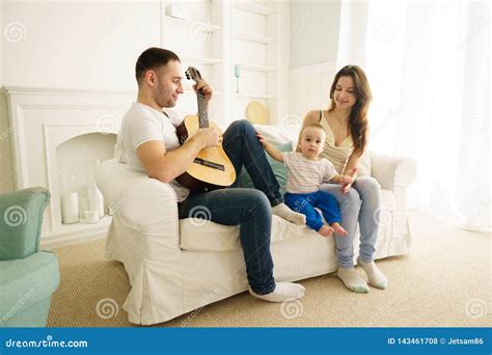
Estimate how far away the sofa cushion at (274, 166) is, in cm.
195.2
